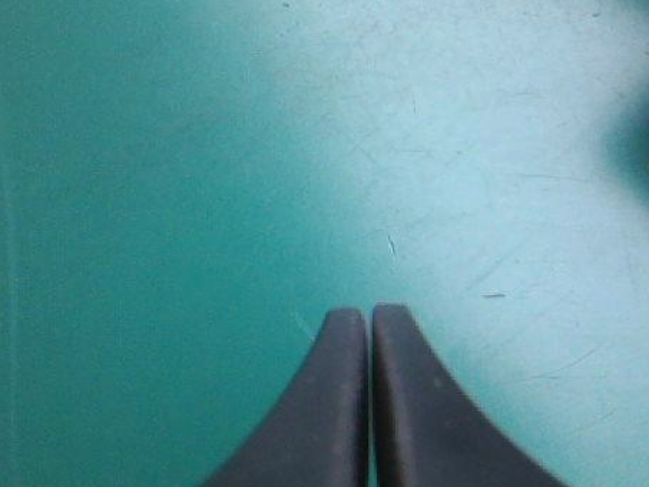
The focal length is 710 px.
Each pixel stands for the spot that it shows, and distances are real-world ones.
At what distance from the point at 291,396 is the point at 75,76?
0.34 m

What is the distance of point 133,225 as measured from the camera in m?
0.36

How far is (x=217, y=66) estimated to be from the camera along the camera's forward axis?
1.201 feet

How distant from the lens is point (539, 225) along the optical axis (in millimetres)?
320

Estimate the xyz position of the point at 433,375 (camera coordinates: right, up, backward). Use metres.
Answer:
(0.014, -0.017, -0.093)

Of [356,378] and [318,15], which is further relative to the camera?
[318,15]

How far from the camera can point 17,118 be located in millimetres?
383

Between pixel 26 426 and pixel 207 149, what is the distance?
0.504 ft

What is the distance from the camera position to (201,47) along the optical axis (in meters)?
0.37

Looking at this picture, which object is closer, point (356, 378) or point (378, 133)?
point (356, 378)

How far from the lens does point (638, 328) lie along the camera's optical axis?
0.999ft

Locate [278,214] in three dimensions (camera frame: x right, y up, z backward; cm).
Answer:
(-2.2, 1.4, -34.6)

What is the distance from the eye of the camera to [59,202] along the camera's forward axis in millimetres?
369

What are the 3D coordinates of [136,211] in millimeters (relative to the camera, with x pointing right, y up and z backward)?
(-93, 17, -360)

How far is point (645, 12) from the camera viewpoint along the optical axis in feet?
1.07

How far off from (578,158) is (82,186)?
245 mm

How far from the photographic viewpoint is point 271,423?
0.278ft

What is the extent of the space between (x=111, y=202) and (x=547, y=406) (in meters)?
0.23

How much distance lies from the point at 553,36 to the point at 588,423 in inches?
7.01

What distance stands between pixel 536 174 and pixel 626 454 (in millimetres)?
124
